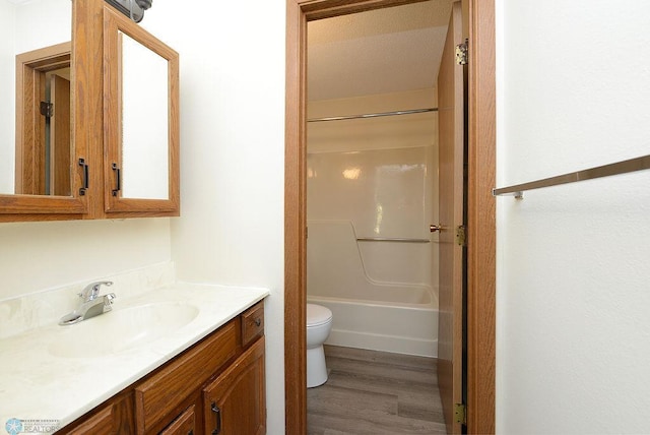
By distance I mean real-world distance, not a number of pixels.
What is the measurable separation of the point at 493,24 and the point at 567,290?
0.96 metres

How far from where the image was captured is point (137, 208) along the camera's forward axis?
103cm

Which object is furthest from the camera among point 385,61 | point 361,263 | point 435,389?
point 361,263

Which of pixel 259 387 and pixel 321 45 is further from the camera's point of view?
pixel 321 45

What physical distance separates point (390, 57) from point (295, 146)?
146cm

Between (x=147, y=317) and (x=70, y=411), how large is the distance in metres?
0.63

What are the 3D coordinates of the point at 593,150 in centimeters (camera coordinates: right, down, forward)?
(55, -14, 57)

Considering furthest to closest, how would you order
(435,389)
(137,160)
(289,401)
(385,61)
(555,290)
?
(385,61) > (435,389) > (289,401) > (137,160) > (555,290)

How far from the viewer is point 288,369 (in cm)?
123

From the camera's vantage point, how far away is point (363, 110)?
2.86 meters

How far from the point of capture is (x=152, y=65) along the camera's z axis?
109 cm

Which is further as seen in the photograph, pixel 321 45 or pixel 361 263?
pixel 361 263

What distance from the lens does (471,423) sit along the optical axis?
1.10 m

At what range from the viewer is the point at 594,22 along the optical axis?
57 centimetres

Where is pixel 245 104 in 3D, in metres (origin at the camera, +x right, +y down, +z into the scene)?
(-0.36, -0.51, 1.27)

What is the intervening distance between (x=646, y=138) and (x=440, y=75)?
152 centimetres

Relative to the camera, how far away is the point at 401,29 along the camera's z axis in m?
1.81

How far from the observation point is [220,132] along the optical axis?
51.0 inches

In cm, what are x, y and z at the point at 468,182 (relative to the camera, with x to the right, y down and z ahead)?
(58, -14, 112)

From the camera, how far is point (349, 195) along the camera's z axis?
294 centimetres

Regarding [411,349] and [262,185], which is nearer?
[262,185]

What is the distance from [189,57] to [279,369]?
1507 mm

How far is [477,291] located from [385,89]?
2247mm
